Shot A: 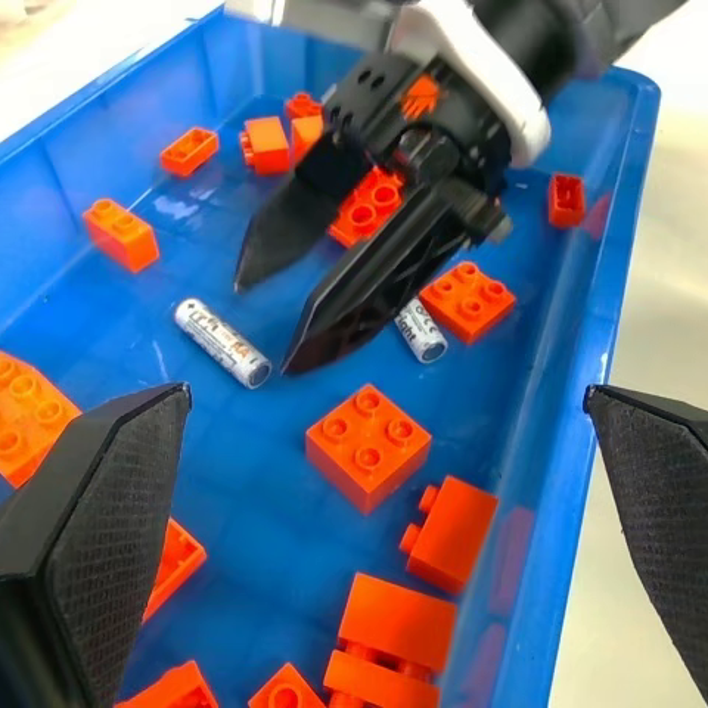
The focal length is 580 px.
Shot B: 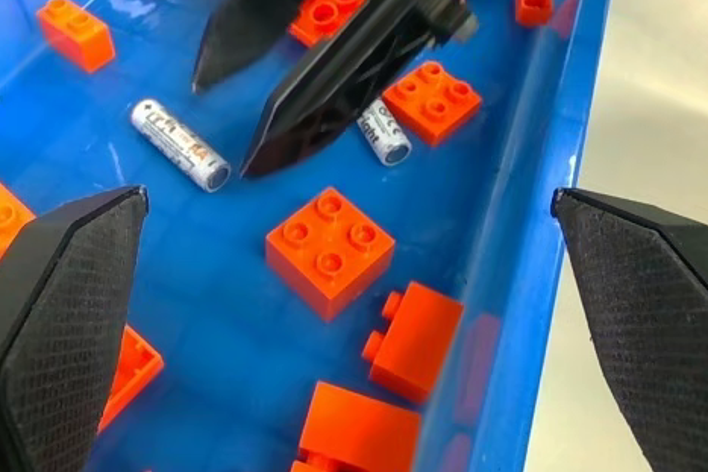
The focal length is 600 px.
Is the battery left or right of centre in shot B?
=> left
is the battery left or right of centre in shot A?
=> left
